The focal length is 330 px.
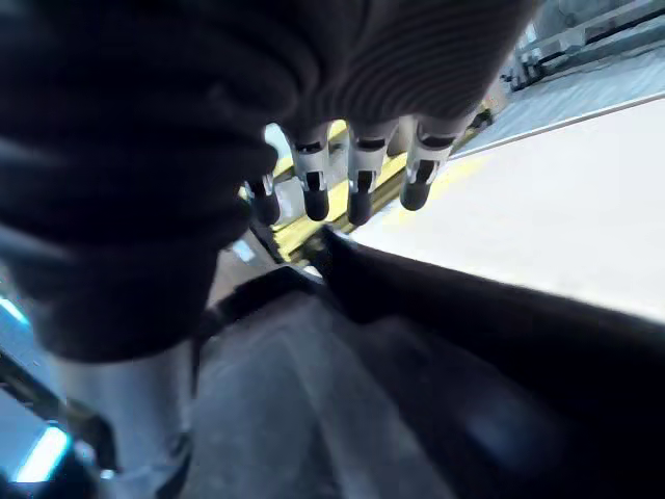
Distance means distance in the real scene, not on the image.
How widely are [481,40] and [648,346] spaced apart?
103mm

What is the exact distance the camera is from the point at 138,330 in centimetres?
10.3

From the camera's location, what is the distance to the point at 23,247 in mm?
65

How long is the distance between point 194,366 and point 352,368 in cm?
7.2

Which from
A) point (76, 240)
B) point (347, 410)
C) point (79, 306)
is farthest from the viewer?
point (347, 410)

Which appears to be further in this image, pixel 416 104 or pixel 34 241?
pixel 416 104

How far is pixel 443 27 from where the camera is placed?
7.8cm

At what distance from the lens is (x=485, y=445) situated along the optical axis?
0.330ft

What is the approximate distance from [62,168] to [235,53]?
3.6 centimetres

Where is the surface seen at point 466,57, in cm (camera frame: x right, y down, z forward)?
(3.8, -5.5, 8.7)

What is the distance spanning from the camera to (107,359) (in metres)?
0.10

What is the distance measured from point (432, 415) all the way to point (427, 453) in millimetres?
13

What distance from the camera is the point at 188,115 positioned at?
0.197 ft

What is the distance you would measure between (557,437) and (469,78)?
13.2cm

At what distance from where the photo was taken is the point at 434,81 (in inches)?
3.75

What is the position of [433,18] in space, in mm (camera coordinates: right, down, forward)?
(26, -56, 75)

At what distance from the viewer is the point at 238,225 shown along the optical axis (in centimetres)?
9.7

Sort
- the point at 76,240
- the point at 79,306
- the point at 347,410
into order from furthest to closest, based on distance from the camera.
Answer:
the point at 347,410
the point at 79,306
the point at 76,240

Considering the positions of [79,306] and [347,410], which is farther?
[347,410]

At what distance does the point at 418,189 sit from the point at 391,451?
0.402ft

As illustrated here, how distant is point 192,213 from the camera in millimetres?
71

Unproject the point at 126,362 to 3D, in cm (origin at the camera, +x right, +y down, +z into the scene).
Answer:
(-6.3, 3.2, 10.7)

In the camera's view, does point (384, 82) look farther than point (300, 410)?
No
